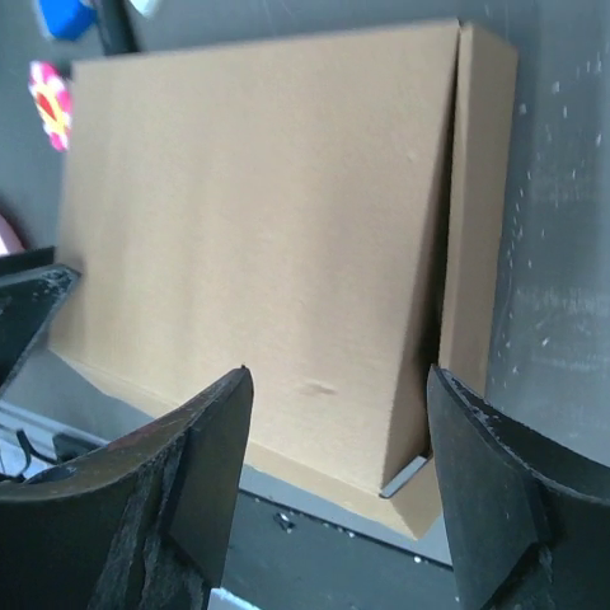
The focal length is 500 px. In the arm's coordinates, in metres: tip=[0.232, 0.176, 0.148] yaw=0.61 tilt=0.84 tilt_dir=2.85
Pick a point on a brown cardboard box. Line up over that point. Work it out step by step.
Brown cardboard box: at (257, 209)
Where the gripper would land: (423, 331)
Offset right in the picture ~ -0.084 m
Offset up in the picture ~ 0.044 m
Picture right, in the arm's axes = (cos(yaw), sin(yaw)) = (cos(0.61), sin(0.61)) = (0.820, 0.573)
Picture up, in the arm's axes = (-sin(yaw), cos(yaw)) = (-0.573, 0.820)
Move = offset right * picture right + offset up * picture up = -0.084 * (0.820, 0.573) + 0.044 * (-0.573, 0.820) = (-0.094, -0.012) m
Target = tip + move = (0.232, 0.176) + (-0.094, -0.012) = (0.138, 0.164) m
Distance to move = sqrt((-0.094)**2 + (-0.012)**2) = 0.095 m
Already lined up (within 0.02 m)? 0.095 >= 0.02, so no
